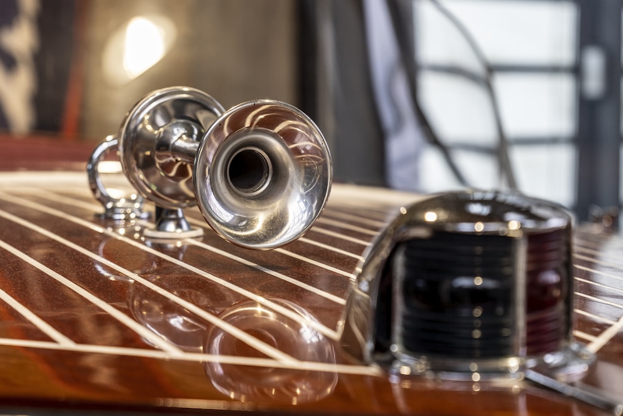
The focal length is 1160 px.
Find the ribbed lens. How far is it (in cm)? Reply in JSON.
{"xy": [456, 295], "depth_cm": 55.6}
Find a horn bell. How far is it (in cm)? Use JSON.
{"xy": [263, 174], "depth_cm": 75.7}
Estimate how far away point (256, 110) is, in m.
0.729
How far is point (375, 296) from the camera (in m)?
0.571
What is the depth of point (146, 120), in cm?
81.4
